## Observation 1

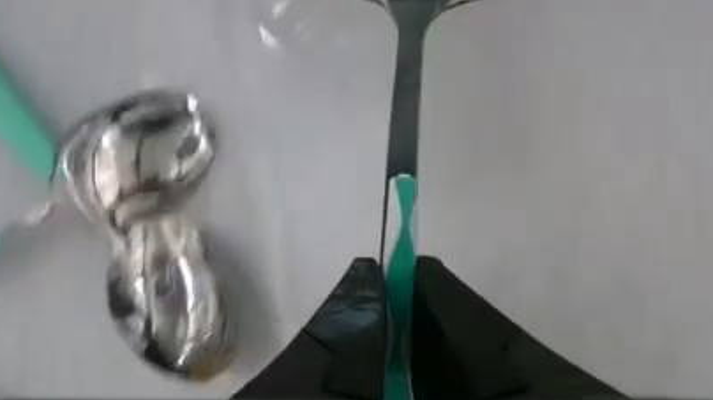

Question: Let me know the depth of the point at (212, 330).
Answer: 16.0 cm

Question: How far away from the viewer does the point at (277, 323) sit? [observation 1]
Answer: 16.0 cm

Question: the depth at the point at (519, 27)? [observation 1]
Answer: 17.0 cm

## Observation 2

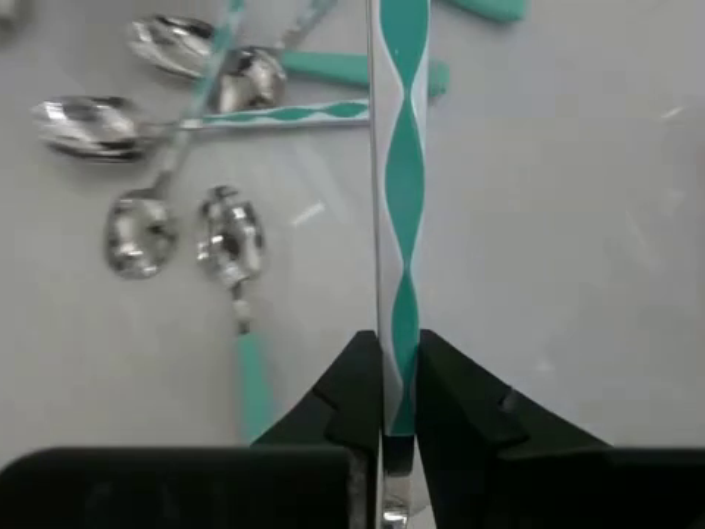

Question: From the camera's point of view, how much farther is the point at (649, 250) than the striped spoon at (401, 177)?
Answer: 25.2 cm

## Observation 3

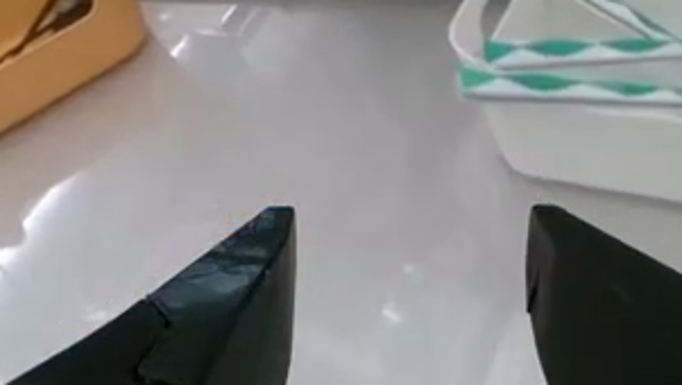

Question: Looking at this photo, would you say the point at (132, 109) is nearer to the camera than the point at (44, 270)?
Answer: no

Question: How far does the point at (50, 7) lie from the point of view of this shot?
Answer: 56.8 cm

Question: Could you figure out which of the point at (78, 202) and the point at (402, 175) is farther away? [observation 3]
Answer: the point at (78, 202)

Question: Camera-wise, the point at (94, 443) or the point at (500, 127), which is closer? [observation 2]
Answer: the point at (94, 443)

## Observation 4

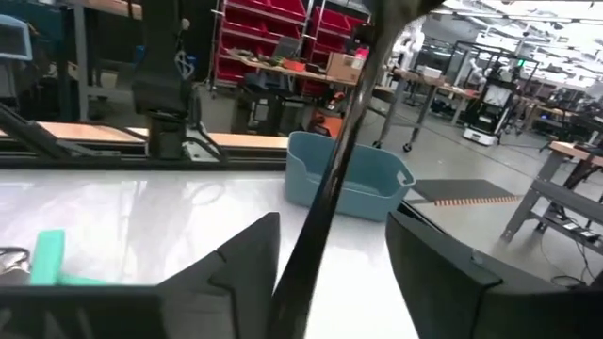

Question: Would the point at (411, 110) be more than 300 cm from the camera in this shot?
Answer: yes

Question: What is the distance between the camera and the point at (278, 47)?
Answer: 354.0 cm

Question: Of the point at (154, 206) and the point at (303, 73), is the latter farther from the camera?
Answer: yes

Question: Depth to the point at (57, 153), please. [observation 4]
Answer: 40.3 cm

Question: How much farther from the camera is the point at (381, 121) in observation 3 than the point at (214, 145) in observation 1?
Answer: 24.3 cm

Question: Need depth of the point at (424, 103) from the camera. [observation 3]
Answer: 41.9 cm

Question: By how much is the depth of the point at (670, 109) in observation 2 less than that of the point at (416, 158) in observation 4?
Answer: 345.7 cm

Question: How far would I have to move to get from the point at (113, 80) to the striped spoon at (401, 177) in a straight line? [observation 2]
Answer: 26.7 cm

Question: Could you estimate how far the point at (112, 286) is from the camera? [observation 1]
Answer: 16.6 cm

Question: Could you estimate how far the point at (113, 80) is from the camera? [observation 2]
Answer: 28.1 cm

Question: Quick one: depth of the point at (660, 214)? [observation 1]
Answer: 14.9 cm

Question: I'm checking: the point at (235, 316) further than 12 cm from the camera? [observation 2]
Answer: yes

